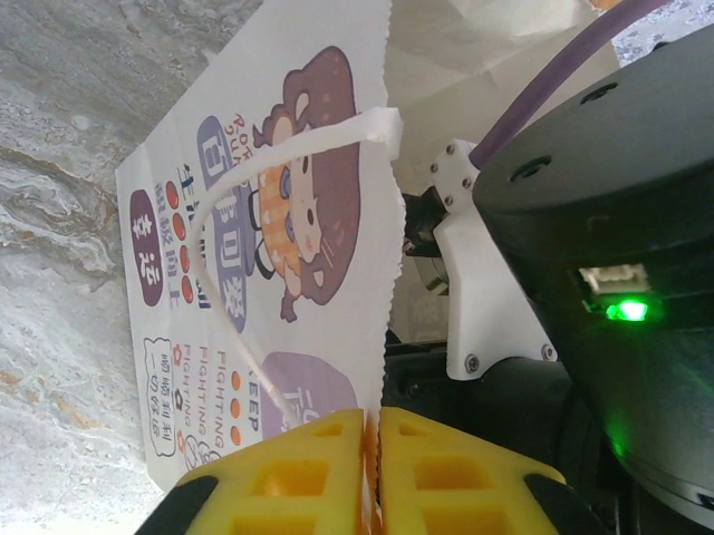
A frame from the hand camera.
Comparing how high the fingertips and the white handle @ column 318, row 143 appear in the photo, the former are lower.
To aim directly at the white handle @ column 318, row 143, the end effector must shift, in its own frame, up.
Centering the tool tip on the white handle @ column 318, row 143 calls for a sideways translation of 0.012 meters left.
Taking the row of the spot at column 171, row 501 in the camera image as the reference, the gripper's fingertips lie above it.
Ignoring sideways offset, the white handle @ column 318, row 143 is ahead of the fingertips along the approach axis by 0.036 meters.
